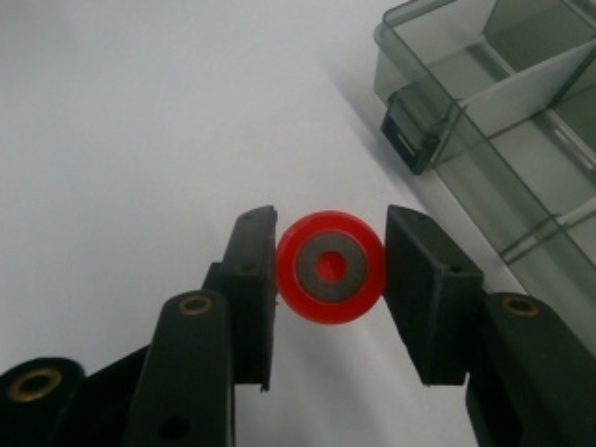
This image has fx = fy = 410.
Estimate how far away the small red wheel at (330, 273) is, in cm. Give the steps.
Actual size ~ 2.4 cm
Edge pixels: (330, 211), (330, 323)
Size in pixels = 323 - 211 = 112 px
Distance from the camera = focal length * actual size / size in pixels = 410 * 2.4 / 112 = 8.8 cm
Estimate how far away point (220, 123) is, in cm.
18.7
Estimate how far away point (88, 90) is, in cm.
19.9
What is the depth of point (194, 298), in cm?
6.9
